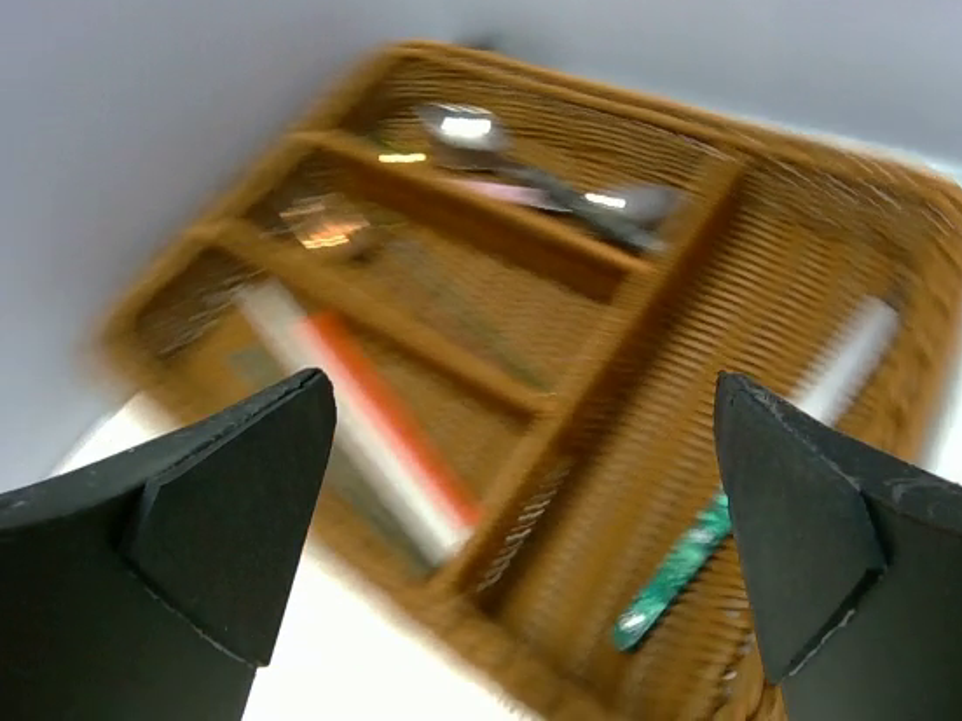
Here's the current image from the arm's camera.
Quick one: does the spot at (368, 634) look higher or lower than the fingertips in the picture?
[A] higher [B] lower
B
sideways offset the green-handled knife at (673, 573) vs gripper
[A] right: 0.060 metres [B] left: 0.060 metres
A
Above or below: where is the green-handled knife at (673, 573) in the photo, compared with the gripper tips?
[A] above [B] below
B
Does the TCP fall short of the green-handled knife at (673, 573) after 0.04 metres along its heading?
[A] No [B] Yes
A
